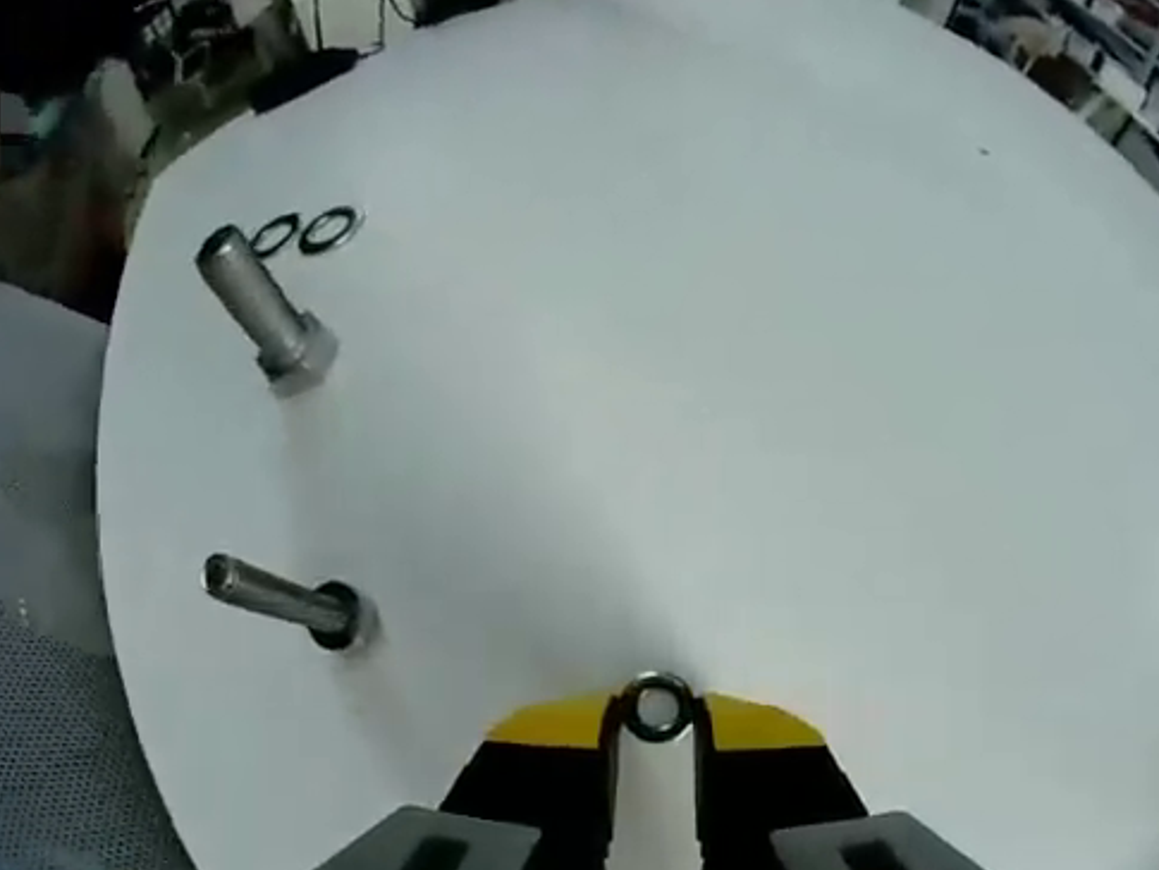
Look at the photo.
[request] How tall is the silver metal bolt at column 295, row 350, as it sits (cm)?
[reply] 6.7
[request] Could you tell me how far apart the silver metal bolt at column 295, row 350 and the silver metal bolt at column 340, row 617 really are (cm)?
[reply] 9.9
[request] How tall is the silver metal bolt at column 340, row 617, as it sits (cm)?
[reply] 6.4
